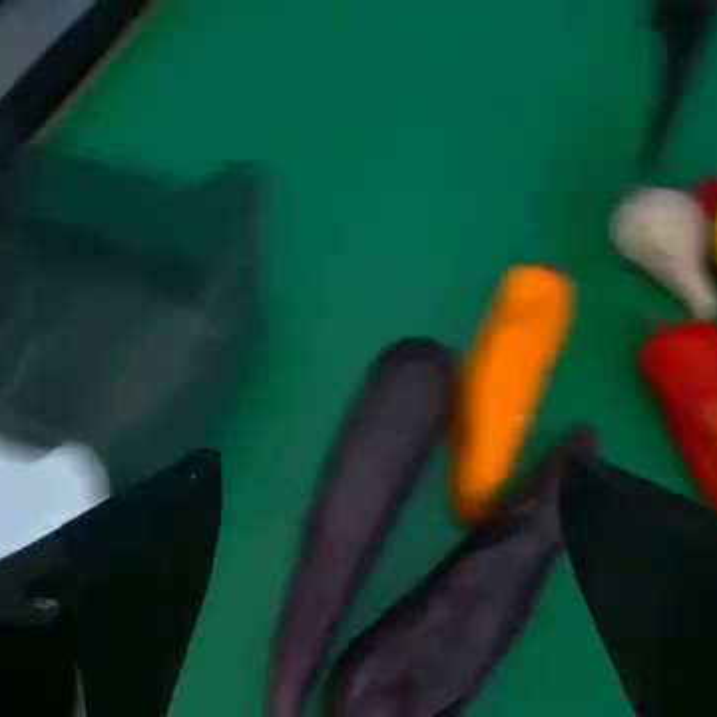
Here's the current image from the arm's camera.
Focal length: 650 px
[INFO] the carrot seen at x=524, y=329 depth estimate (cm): 28.0
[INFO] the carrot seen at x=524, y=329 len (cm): 11.6
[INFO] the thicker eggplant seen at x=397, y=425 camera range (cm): 25.5
